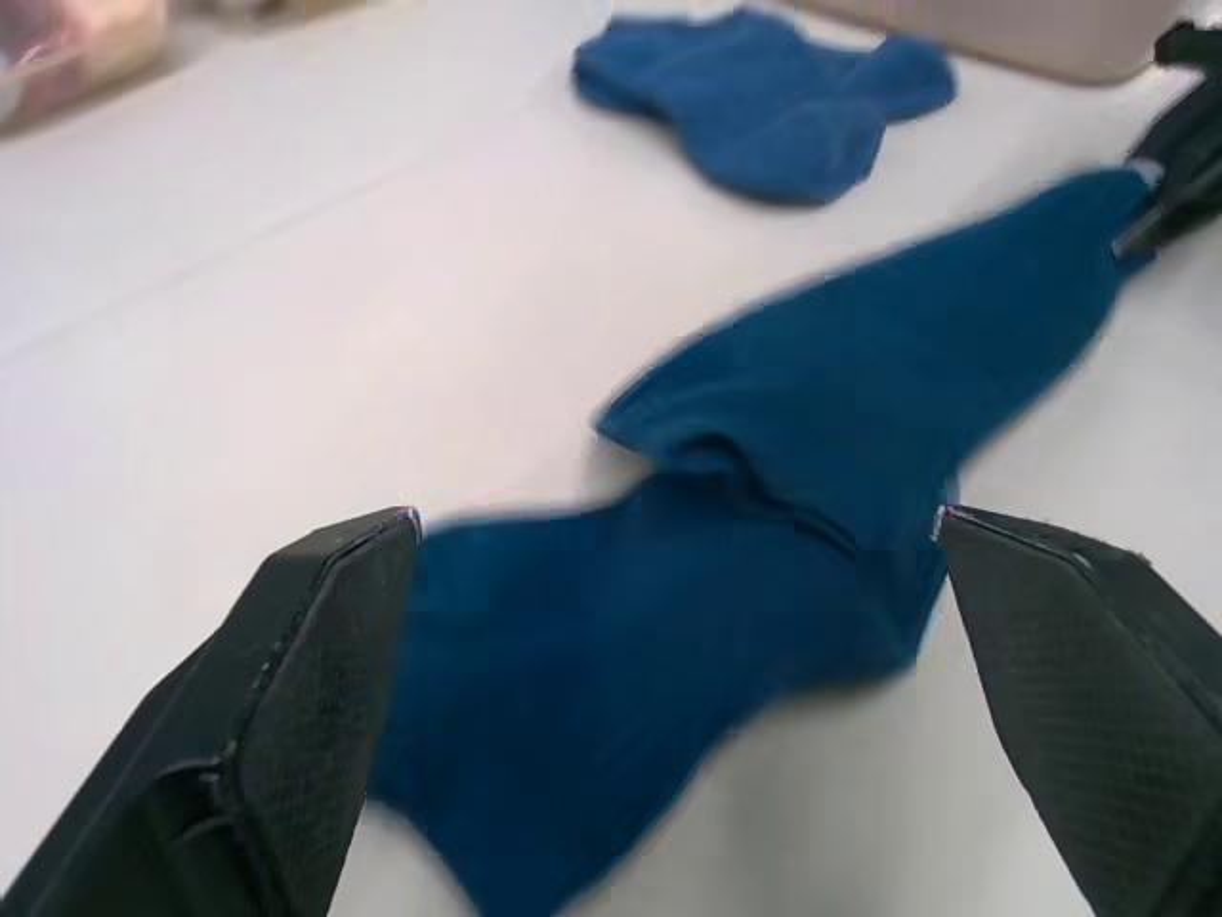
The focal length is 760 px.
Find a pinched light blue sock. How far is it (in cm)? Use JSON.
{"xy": [783, 115], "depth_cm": 29.5}
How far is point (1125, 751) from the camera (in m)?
0.07
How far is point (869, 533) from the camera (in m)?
0.16
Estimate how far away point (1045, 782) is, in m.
0.08
